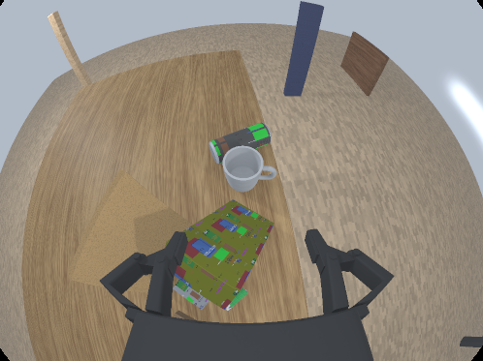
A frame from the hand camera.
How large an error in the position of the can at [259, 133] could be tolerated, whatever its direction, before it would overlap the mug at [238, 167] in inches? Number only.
0.4

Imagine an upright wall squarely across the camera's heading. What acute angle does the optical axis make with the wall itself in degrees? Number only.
26

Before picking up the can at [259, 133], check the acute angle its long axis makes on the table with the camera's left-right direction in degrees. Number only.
27

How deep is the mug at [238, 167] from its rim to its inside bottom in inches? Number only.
2.4

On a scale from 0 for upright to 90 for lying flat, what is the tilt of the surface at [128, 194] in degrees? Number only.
16

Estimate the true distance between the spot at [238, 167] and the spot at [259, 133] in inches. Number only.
3.5

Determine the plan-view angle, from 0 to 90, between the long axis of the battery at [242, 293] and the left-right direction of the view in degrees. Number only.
44

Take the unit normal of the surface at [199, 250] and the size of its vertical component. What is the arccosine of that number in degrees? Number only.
50

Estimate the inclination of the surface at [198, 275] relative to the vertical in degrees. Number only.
50

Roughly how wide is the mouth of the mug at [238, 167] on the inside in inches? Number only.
2.6

